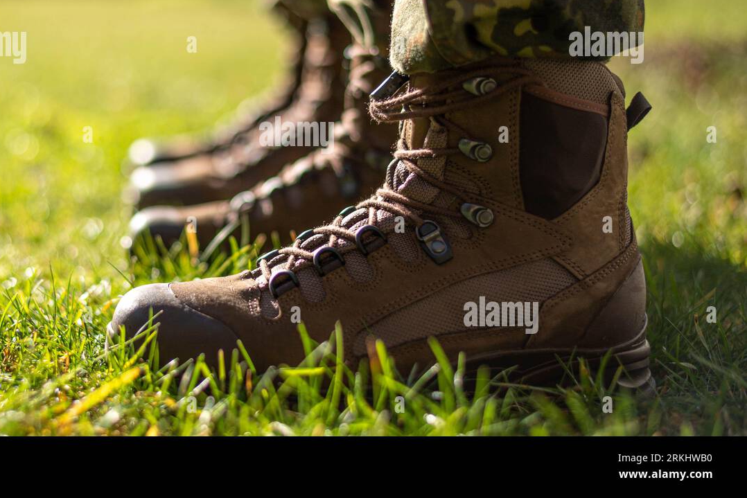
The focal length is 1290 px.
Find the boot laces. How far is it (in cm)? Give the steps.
Location: (407, 161)
Endpoints: (274, 296), (501, 67)
Apparent span = √((501 - 274)² + (296 - 67)²) = 322 px
Real span ≈ 18.8 cm
Distance from the camera = focal length · real span / apparent span = 1290 · 18.8 / 322 = 75.3 cm
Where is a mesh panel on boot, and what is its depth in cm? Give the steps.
Location: (470, 290)
Endpoints: (356, 342), (565, 270)
Apparent span = √((565 - 356)² + (342 - 270)²) = 221 px
Real span ≈ 12.6 cm
Distance from the camera = focal length · real span / apparent span = 1290 · 12.6 / 221 = 73.5 cm
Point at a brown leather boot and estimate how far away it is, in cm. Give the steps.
Location: (454, 239)
Endpoints: (112, 334), (626, 176)
Apparent span = √((626 - 112)² + (334 - 176)²) = 538 px
Real span ≈ 30.6 cm
Distance from the camera = focal length · real span / apparent span = 1290 · 30.6 / 538 = 73.4 cm
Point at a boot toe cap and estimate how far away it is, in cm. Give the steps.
Location: (171, 324)
Endpoints: (116, 306), (235, 347)
Apparent span = √((235 - 116)² + (347 - 306)²) = 126 px
Real span ≈ 7.2 cm
Distance from the camera = focal length · real span / apparent span = 1290 · 7.2 / 126 = 73.7 cm
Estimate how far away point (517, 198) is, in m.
0.735
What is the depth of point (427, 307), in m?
0.736
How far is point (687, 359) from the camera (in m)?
0.767
